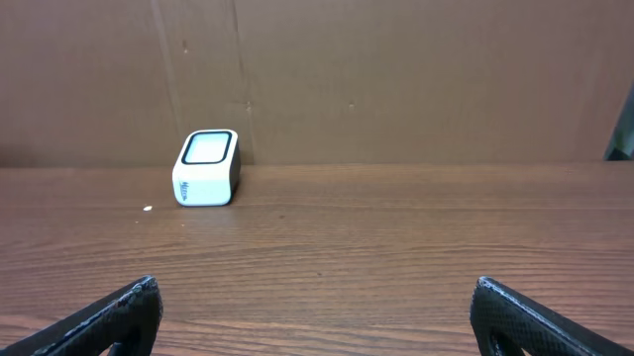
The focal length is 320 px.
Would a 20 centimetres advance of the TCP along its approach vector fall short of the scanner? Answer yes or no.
yes
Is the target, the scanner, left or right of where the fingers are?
left
